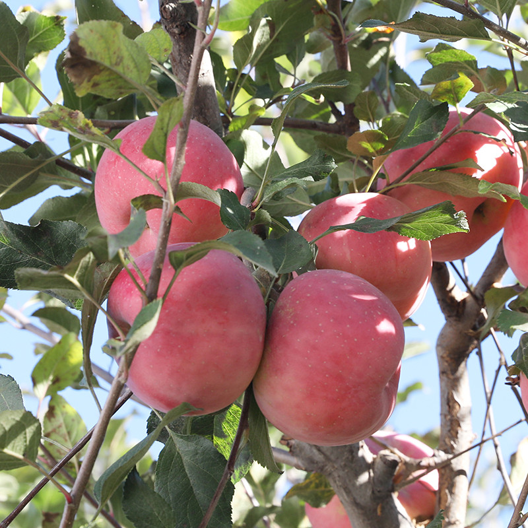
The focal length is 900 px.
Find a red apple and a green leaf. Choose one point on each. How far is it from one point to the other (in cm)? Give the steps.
Red apple: pixel (330, 359), depth ~ 41.8 cm
Green leaf: pixel (414, 223), depth ~ 46.3 cm
Offset across the image ~ 8.0 cm
Depth offset = 46.3 - 41.8 = 4.5 cm
Distance = sqrt(offset across the image**2 + depth offset**2) = sqrt(8.0**2 + 4.5**2) = 9.2 cm
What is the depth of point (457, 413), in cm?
69.1
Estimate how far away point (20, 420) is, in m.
0.392
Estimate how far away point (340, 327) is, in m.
0.422
